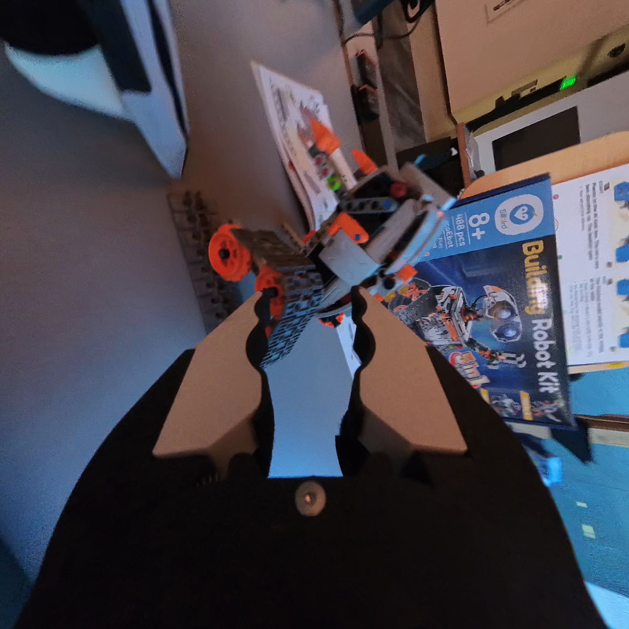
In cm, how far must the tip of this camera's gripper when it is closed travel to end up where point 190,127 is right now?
16.8

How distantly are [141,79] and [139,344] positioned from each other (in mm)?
135

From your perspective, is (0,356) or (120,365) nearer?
(0,356)

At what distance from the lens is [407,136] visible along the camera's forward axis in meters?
3.150

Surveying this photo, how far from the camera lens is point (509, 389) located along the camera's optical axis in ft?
1.219

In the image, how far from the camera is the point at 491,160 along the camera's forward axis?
138.36 inches

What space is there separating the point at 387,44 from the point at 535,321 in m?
3.881

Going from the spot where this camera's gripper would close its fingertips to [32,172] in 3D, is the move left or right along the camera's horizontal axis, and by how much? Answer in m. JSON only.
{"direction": "left", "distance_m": 0.140}

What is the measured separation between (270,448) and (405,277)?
0.591ft

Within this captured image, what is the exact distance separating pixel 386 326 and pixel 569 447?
86.89 inches

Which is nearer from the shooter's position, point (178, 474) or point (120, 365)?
point (178, 474)

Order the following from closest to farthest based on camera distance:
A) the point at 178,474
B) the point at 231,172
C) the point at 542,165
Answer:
the point at 178,474 → the point at 231,172 → the point at 542,165

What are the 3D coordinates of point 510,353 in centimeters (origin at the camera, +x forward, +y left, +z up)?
(35.6, -26.5, -5.3)

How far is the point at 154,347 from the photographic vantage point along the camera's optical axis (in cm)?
16.9

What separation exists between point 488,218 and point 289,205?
0.801 feet

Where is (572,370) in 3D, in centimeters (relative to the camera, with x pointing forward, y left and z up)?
(43.4, -42.3, -9.2)

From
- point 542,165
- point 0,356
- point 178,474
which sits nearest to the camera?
point 178,474

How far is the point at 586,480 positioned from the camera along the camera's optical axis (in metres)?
3.635

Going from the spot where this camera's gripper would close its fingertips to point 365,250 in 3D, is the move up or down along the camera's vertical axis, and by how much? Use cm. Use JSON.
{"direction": "up", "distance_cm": 2.7}

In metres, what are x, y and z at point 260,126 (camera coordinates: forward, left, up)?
(0.261, 0.054, 0.186)

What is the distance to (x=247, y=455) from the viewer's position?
0.198 ft

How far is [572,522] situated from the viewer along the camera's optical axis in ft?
12.581

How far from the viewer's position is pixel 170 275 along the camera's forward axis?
181mm

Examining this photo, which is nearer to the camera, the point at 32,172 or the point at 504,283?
the point at 32,172

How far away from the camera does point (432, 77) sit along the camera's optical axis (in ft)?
15.322

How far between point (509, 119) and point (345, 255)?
6732mm

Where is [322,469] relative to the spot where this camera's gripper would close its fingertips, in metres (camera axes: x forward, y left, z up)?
(0.133, -0.011, -0.182)
